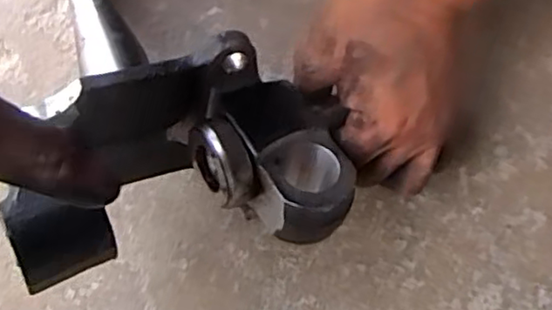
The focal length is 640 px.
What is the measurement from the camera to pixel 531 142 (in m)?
0.408

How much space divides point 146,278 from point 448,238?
0.188 meters

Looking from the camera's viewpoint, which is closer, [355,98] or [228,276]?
[355,98]

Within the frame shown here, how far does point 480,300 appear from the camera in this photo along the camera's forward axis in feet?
1.285

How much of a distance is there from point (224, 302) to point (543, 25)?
10.86 inches

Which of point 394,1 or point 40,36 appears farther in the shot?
point 40,36

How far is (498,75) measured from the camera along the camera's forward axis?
0.415 meters

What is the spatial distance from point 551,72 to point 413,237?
0.142 metres

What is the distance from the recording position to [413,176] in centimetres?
36.1

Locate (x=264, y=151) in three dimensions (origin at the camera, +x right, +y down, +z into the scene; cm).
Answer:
(-0.6, -0.2, 31.8)

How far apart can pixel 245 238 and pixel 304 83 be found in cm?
11.0

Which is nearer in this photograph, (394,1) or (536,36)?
(394,1)

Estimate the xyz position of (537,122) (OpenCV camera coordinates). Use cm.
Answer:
(16.7, -2.1, 41.0)

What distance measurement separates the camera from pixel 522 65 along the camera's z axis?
1.370 feet

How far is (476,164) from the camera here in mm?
408

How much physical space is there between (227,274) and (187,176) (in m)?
0.066

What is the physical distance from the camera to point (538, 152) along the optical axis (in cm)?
40.7

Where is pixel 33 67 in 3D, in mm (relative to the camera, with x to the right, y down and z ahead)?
(-161, -58, 418)

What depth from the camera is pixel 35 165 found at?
0.206 m

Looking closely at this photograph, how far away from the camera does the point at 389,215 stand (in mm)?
401
